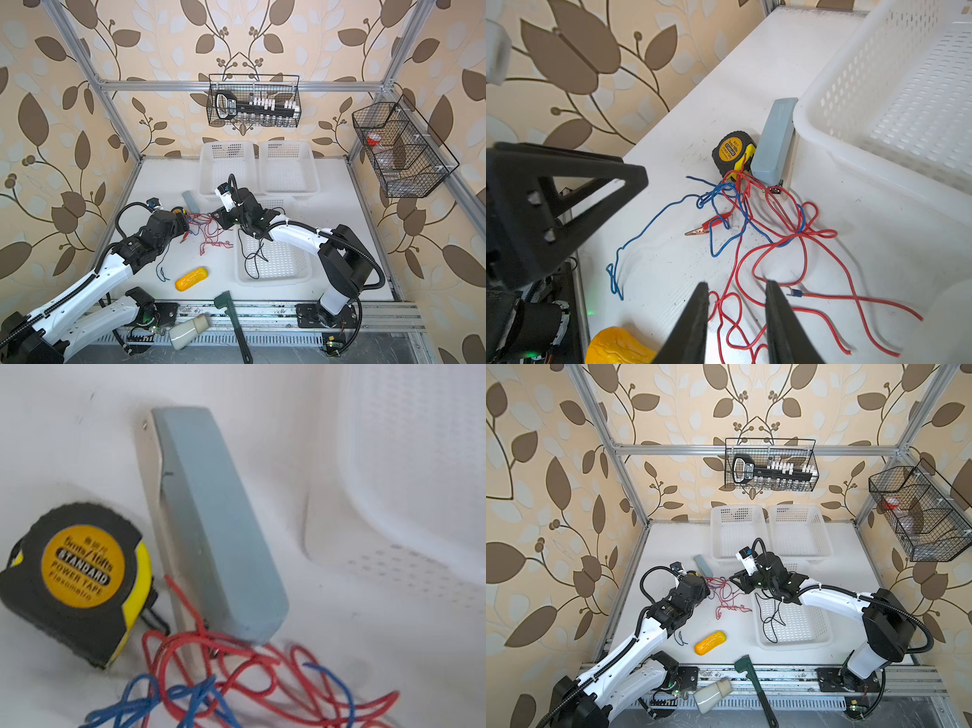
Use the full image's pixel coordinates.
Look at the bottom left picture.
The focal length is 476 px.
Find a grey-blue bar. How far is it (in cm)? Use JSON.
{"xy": [213, 516], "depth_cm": 24.1}
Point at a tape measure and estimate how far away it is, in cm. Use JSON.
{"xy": [82, 569], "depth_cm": 23.7}
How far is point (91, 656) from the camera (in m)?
0.229
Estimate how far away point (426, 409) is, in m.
0.408
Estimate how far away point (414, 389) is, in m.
0.414
